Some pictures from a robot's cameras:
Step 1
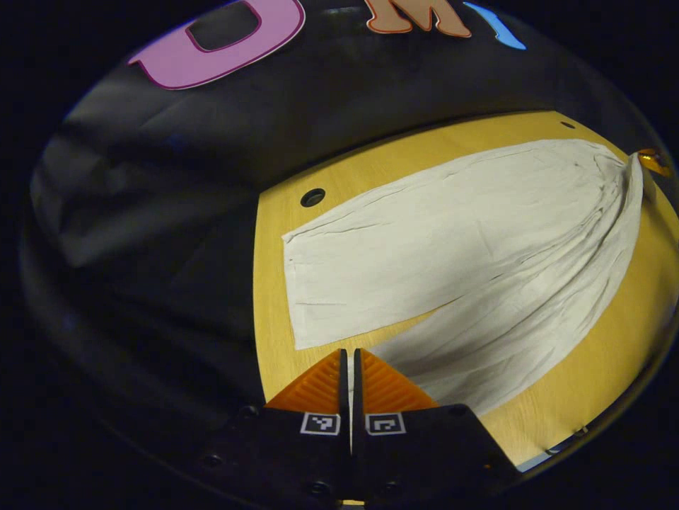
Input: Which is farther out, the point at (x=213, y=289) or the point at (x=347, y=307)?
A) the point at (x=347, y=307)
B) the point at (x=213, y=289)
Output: B
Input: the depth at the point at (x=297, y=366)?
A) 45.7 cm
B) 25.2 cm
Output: B
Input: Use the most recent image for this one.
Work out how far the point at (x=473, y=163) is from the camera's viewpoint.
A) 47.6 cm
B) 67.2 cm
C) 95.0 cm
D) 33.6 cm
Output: D
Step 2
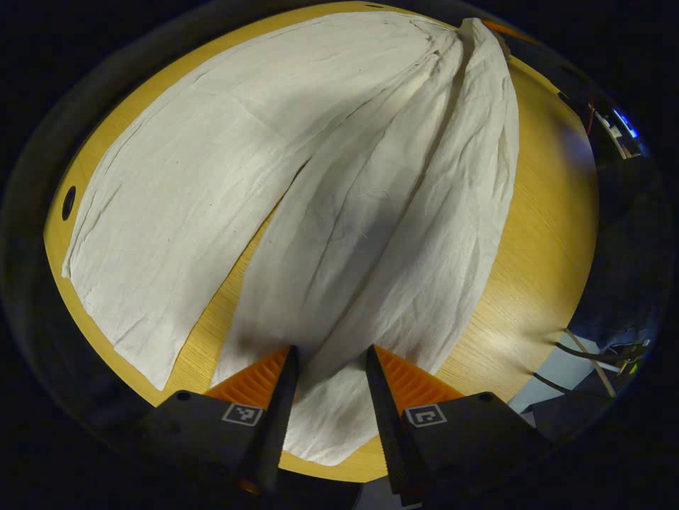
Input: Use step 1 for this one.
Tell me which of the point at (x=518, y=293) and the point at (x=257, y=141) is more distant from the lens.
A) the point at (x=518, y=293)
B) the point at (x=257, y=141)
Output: B
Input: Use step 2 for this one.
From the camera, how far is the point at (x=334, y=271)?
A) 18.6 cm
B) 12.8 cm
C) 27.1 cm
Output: B
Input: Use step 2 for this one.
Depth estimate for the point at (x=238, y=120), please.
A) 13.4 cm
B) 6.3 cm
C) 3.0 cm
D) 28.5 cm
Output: A
